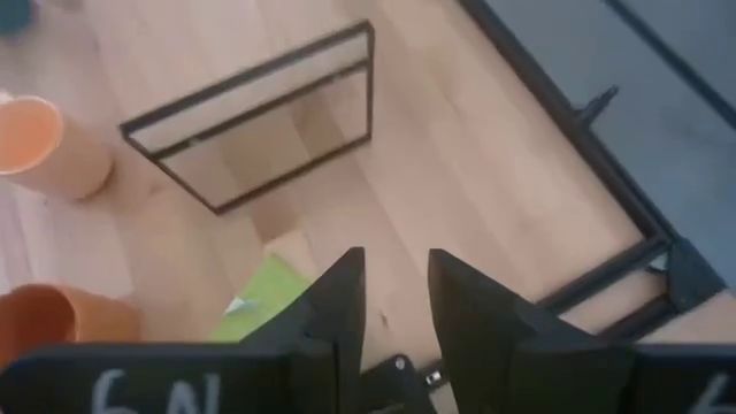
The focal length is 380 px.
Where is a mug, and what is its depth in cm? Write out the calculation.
Position in the image: (54, 159)
Opposite edges: (41, 191), (60, 111)
Apparent size = √((60 - 41)² + (191 - 111)²) = 82 px
Actual size ≈ 8.5 cm
Depth = focal length · actual size / apparent size = 380 · 8.5 / 82 = 39.4 cm
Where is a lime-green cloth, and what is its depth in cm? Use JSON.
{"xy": [277, 285], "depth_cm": 39.2}
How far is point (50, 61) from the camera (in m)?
0.498
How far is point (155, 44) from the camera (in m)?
0.508
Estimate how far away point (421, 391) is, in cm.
34.6
